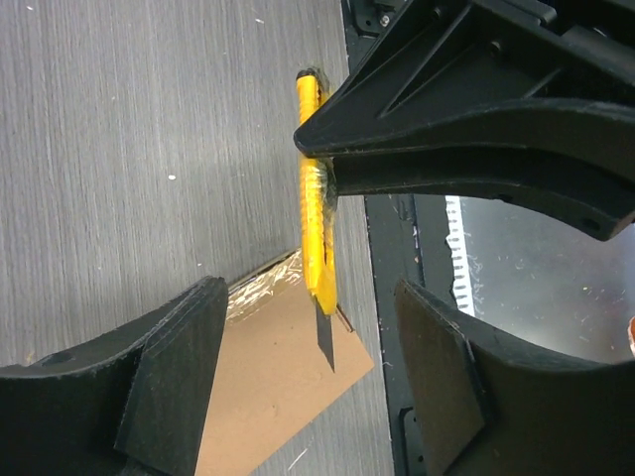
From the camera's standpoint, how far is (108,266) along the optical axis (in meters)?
0.32

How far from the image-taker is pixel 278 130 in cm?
38.7

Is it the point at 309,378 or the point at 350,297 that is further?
the point at 350,297

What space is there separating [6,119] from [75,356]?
0.32 meters

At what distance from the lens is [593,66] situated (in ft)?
0.34

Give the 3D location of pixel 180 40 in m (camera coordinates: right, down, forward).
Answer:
(-0.129, -0.186, 0.359)

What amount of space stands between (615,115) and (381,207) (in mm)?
323

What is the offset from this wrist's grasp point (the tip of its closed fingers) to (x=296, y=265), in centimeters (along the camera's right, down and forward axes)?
(-1.6, 0.4, 19.3)

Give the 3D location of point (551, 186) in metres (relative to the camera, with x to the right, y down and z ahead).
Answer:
(0.085, -0.020, 0.142)

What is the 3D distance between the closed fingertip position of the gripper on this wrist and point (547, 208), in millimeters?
98

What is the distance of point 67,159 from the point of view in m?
0.31

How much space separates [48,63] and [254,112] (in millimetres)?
173

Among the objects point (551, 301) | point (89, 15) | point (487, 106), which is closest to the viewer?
point (487, 106)

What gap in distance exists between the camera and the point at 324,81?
0.19 metres

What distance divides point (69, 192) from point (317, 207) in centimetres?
25.8

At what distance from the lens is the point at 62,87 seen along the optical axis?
0.32 metres

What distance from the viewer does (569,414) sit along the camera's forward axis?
0.05 meters

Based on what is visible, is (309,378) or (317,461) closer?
(309,378)

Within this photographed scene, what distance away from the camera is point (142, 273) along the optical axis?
325 millimetres

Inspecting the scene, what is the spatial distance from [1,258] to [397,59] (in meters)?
0.31

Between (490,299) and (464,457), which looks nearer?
(464,457)

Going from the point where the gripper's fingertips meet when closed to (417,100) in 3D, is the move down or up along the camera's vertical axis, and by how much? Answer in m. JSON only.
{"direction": "up", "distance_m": 0.069}

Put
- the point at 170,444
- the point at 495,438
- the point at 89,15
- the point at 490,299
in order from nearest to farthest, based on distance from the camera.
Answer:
the point at 495,438 < the point at 170,444 < the point at 89,15 < the point at 490,299

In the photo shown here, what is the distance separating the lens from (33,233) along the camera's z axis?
11.78 inches

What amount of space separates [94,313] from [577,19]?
34.5cm

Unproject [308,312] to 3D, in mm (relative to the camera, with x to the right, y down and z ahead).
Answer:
(-9, 64, 343)

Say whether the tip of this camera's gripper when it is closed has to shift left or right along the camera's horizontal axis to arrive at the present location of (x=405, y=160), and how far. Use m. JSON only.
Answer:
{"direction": "right", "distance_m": 0.041}
